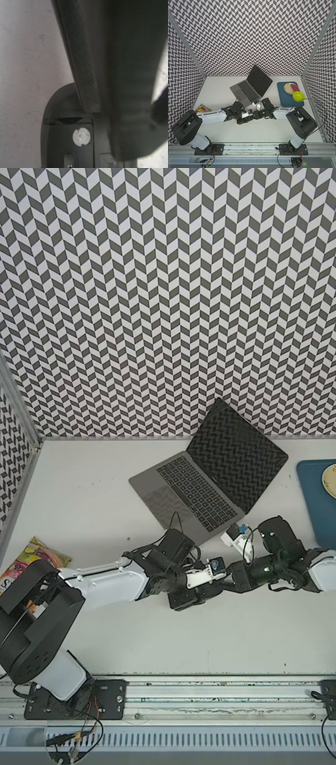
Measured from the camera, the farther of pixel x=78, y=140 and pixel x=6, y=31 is pixel x=6, y=31.
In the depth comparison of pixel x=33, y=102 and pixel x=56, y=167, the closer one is pixel x=56, y=167.
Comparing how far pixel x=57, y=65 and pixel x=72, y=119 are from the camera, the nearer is pixel x=72, y=119.
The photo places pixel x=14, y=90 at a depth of 11 centimetres.
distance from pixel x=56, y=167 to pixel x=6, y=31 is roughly 11 centimetres
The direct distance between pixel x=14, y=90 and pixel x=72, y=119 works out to 6 centimetres.
